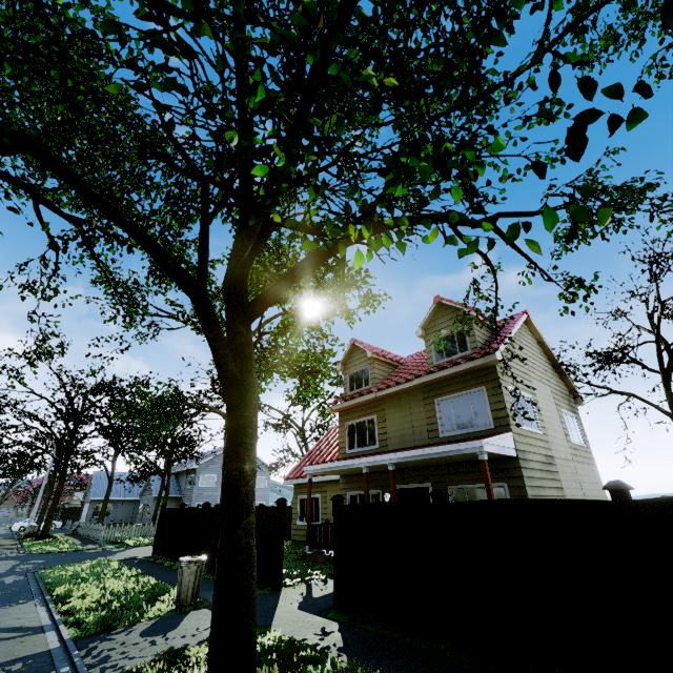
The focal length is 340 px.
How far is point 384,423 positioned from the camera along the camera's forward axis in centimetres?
1426

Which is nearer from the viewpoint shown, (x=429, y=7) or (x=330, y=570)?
(x=429, y=7)

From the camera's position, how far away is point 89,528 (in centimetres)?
2831

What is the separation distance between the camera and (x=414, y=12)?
6125mm

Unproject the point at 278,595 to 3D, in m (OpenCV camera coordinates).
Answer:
(-1.49, 6.63, 8.60)

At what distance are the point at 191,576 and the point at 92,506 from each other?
45.5 metres

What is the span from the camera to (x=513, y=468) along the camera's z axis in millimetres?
10008

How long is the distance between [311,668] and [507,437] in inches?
303

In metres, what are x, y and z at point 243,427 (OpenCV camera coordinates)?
(-1.57, 1.54, 5.69)

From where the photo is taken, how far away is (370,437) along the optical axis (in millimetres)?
14672

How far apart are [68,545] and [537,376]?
30132 mm

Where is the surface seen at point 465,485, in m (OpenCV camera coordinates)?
(4.18, 4.83, 10.93)

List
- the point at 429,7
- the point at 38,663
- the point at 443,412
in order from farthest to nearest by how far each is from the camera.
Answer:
the point at 443,412
the point at 429,7
the point at 38,663

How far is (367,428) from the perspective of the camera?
49.0 ft

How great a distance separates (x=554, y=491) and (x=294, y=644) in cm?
940

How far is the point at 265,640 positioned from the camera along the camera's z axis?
5.58 metres

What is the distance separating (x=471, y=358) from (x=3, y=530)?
63243mm

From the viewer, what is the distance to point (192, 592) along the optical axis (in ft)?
26.0

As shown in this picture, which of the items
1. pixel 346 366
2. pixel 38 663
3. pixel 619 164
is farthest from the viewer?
pixel 346 366

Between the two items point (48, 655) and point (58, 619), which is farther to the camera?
point (58, 619)

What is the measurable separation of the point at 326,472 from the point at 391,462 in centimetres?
391

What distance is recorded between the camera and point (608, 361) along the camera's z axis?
1916cm
